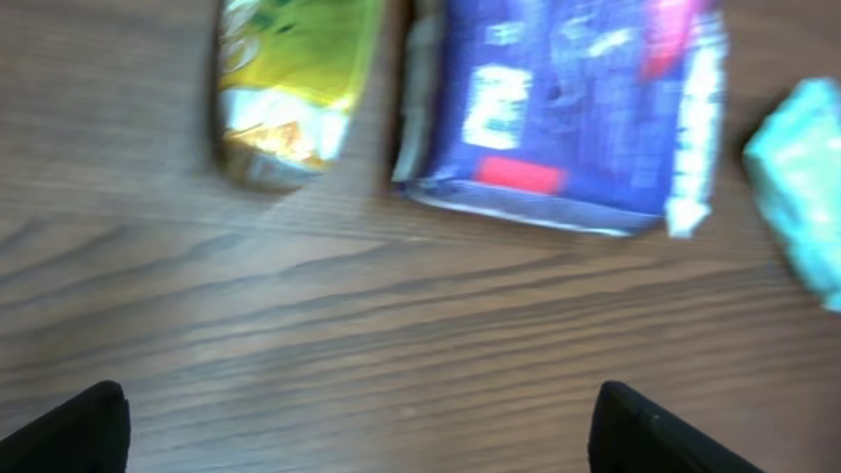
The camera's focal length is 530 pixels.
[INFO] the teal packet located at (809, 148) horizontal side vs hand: right
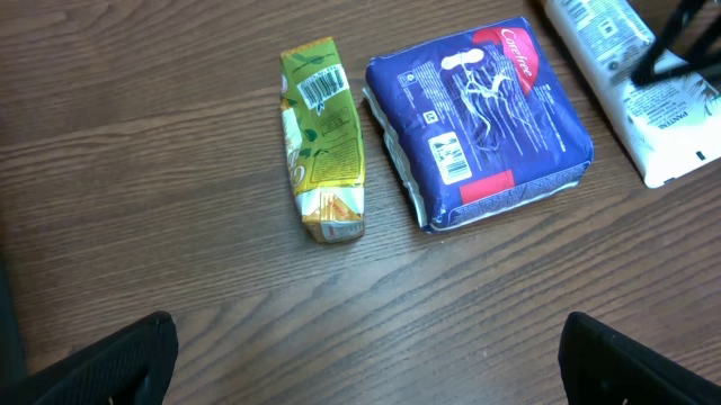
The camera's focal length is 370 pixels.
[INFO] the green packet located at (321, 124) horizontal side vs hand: left
